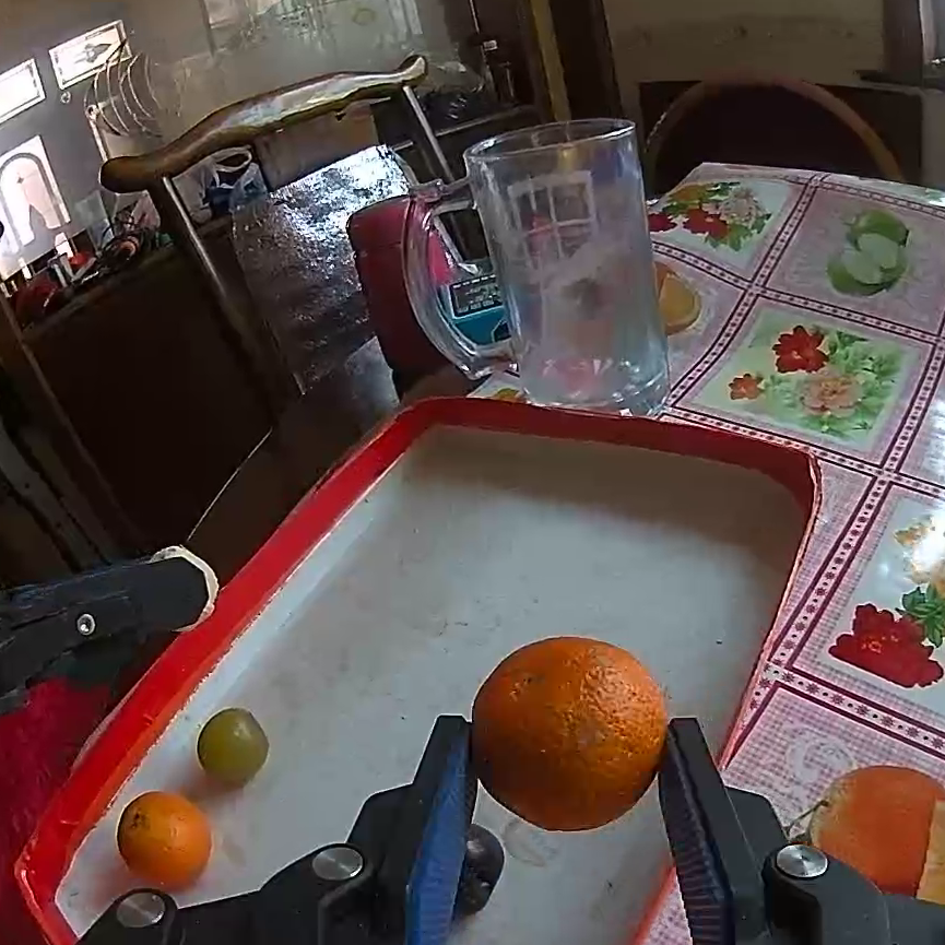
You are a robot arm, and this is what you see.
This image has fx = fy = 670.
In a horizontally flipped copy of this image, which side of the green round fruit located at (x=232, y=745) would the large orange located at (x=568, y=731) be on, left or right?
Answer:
left
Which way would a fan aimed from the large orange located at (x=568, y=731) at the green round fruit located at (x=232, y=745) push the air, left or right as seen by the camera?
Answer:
left
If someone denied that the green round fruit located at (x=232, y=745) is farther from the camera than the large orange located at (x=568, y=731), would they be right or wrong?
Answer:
wrong
